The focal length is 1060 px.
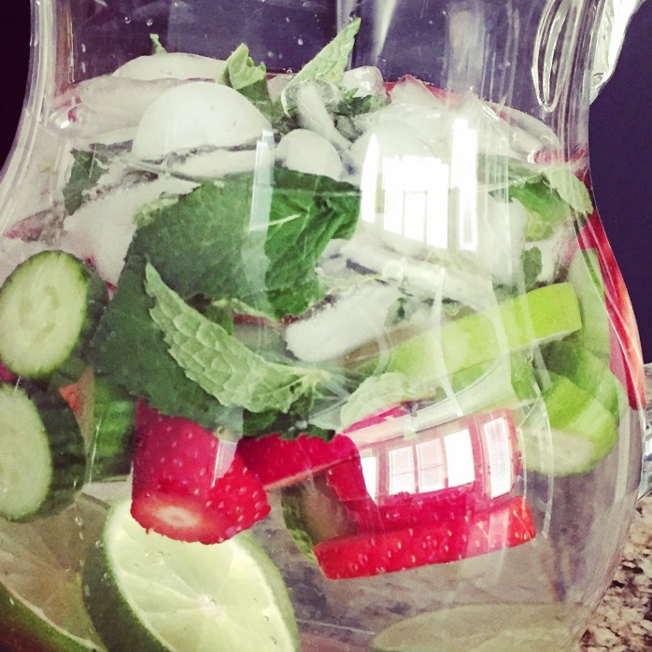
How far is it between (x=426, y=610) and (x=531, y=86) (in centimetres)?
20

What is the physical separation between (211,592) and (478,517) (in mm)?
94

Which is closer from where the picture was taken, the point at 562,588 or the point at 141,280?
the point at 141,280

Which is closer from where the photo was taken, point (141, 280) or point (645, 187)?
point (141, 280)

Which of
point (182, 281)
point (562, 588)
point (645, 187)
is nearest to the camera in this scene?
point (182, 281)

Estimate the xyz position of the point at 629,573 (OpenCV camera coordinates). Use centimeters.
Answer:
(17, 14, 62)

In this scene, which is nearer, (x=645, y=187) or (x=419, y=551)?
(x=419, y=551)

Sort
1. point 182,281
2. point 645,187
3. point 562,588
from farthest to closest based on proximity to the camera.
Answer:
point 645,187
point 562,588
point 182,281

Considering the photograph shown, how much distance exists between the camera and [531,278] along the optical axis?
14.9 inches

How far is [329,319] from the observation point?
341mm

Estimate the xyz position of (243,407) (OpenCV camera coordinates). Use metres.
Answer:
(-0.03, 0.03, 0.34)

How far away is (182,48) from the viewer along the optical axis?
416mm

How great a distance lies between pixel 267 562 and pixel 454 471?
7 cm

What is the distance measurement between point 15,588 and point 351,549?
5.0 inches

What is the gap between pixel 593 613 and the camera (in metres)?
0.44

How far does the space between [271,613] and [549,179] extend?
0.19 metres

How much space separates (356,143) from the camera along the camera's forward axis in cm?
36

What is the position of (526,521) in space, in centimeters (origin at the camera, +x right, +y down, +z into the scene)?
(7, 7, 38)

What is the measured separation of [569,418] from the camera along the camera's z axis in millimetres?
383

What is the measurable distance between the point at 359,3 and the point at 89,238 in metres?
0.15

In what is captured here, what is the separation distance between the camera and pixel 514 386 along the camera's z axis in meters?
0.37

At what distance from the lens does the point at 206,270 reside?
1.11ft

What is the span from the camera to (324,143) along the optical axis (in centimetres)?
36
